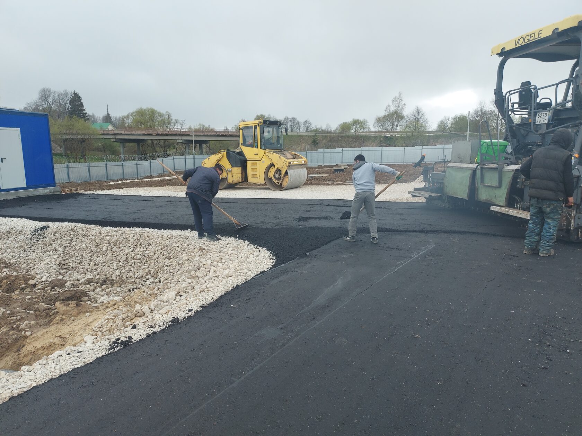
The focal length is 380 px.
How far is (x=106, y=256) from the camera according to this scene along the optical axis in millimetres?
7547

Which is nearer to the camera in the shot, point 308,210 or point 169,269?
point 169,269

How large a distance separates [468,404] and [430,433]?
42 centimetres

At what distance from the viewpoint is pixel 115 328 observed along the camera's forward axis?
3.93 meters

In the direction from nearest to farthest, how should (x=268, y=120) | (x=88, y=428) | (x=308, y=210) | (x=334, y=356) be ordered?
1. (x=88, y=428)
2. (x=334, y=356)
3. (x=308, y=210)
4. (x=268, y=120)

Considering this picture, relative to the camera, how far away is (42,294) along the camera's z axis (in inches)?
242

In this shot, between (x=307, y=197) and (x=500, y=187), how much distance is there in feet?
23.6

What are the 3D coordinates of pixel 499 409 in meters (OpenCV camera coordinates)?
(1.35, 1.24, 2.48)

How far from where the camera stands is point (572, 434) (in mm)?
2250

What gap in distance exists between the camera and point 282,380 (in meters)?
2.87

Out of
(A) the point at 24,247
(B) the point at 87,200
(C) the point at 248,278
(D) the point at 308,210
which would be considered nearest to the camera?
(C) the point at 248,278

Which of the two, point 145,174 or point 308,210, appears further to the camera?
point 145,174

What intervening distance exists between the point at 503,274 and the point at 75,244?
317 inches

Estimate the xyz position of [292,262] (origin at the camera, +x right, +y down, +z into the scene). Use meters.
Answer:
(0.02, 0.67, 5.71)

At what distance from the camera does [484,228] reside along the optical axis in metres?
7.32

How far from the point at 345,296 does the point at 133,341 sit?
2.25m

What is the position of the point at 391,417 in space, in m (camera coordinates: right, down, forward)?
(0.64, 1.27, 2.43)

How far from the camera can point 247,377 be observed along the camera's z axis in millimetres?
2922

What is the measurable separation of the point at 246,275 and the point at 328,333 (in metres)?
2.02

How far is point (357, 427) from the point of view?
237cm

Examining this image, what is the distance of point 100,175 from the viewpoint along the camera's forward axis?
24719 mm

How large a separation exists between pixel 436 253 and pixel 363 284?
1.84m

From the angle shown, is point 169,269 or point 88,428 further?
point 169,269
